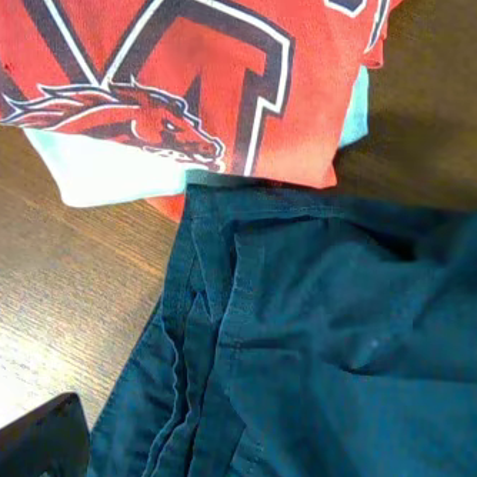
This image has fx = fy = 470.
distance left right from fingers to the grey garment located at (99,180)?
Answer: I need to move sideways to line up with the grey garment located at (99,180), and the move is 10.1 cm left.
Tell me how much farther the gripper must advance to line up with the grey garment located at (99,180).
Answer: For the fingertips to be even with the grey garment located at (99,180), the arm must advance 15.5 cm.
